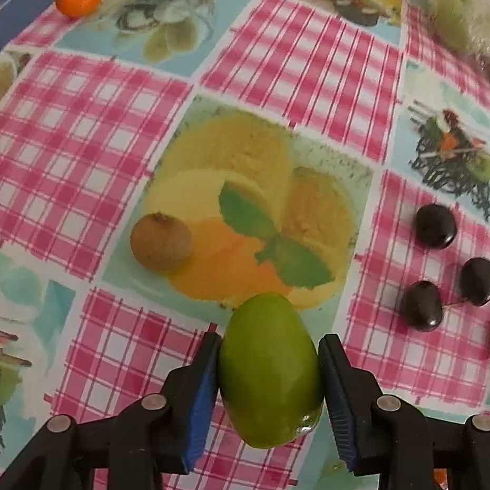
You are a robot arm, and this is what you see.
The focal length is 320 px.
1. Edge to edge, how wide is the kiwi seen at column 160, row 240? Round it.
3cm
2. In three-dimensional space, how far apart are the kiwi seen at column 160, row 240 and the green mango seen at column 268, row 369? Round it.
7cm
